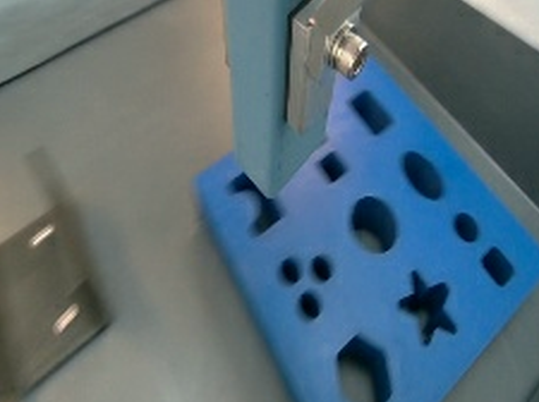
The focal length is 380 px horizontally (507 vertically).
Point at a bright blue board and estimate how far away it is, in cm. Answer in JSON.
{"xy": [377, 139], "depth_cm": 37.5}
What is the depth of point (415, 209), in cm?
34.0
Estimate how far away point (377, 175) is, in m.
0.356
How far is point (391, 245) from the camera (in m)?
0.339
